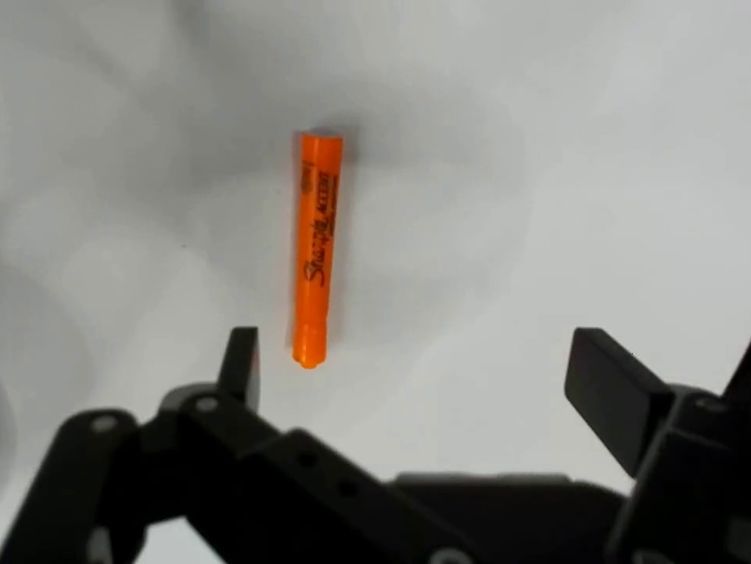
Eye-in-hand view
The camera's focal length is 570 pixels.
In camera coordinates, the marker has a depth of 0.264 m.
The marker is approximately 0.018 m in width.
